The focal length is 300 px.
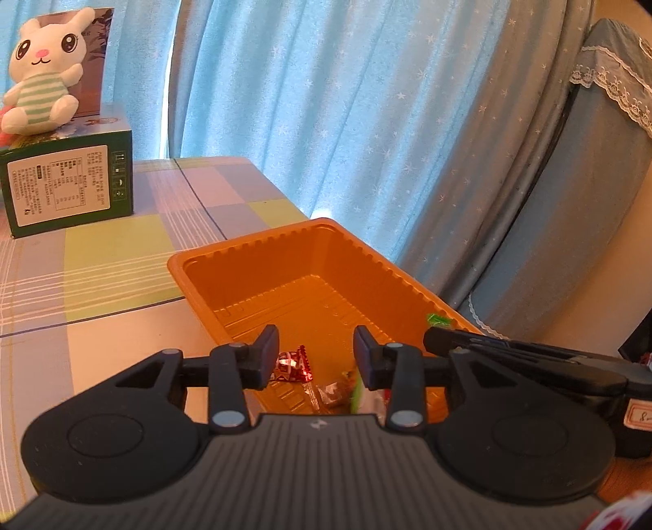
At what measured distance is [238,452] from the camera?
4.9cm

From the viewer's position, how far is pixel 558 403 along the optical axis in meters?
0.053

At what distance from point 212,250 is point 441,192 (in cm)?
95.1

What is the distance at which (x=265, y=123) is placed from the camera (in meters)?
0.672

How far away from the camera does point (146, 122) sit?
51.6 cm

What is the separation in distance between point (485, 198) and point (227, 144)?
34.91 inches

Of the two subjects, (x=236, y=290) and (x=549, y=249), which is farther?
(x=549, y=249)

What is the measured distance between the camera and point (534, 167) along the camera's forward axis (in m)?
0.869

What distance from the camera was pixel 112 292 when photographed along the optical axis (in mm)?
267

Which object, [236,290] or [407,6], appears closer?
[236,290]

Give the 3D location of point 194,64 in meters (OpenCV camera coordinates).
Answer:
(-0.256, -0.399, 0.500)

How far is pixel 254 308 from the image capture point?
314 millimetres

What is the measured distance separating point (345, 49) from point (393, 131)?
28.2 cm

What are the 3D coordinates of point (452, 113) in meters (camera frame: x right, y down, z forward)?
(0.383, -0.410, 0.738)

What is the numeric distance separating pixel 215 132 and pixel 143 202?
12.99 inches

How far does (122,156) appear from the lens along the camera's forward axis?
1.054 ft
